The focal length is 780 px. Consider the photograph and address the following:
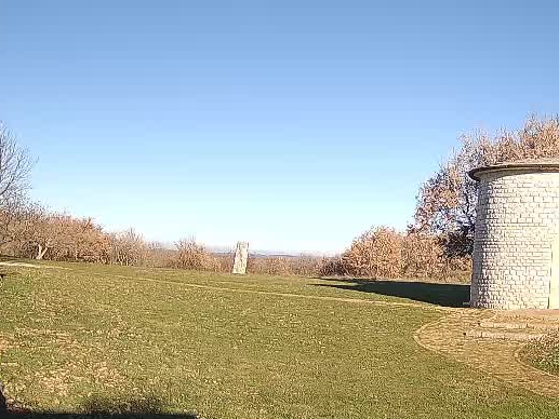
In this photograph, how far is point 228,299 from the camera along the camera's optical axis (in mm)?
25747

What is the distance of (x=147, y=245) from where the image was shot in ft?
213

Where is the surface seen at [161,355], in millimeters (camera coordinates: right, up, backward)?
(-1881, -2423, -13733)

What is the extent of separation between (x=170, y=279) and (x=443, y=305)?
14.2 m

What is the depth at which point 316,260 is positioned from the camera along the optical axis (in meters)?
63.9

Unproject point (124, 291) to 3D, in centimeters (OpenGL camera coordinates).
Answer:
(-467, -251, -2587)

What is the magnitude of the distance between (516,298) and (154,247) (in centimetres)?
4290

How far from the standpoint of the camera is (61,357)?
1243 centimetres

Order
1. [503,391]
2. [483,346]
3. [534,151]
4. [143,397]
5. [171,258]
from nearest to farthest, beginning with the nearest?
1. [143,397]
2. [503,391]
3. [483,346]
4. [534,151]
5. [171,258]

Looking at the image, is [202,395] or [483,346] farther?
[483,346]

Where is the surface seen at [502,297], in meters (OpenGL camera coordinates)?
(7.47, -2.99, -25.51)

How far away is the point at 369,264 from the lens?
4960 centimetres

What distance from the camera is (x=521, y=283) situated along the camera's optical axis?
2521 centimetres

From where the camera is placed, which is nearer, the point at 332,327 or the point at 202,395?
the point at 202,395

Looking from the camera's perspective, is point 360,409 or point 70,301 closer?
point 360,409

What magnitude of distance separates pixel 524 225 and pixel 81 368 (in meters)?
17.4

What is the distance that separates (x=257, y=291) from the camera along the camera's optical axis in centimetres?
3082

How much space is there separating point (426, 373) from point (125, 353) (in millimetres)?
5059

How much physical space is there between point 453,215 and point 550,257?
70.0ft

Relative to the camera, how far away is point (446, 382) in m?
12.9

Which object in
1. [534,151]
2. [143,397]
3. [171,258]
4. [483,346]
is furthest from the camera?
[171,258]

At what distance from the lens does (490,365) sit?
582 inches

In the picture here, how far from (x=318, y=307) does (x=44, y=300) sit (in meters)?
8.11
